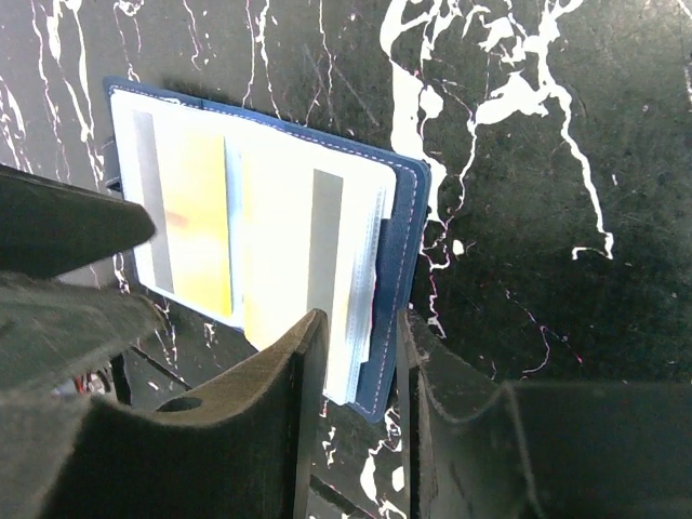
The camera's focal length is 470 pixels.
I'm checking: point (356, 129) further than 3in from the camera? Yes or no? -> yes
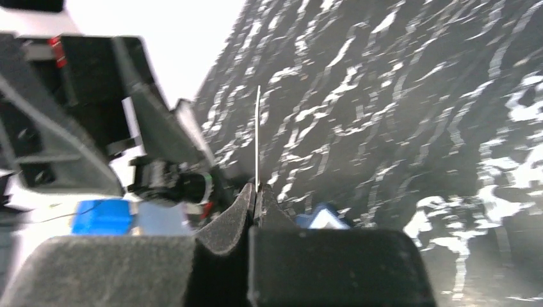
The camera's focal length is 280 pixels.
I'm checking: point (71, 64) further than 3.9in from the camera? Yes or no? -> yes
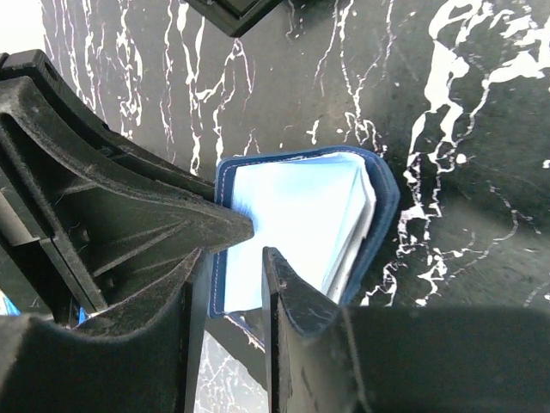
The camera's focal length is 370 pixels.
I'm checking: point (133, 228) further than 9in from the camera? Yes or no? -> no
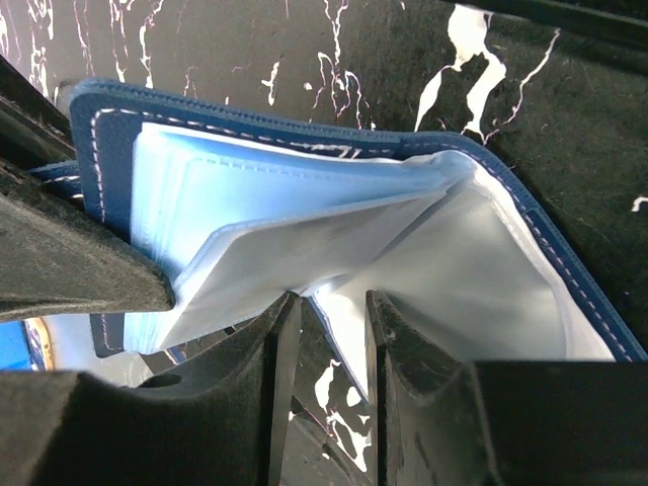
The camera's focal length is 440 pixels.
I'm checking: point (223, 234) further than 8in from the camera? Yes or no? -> no
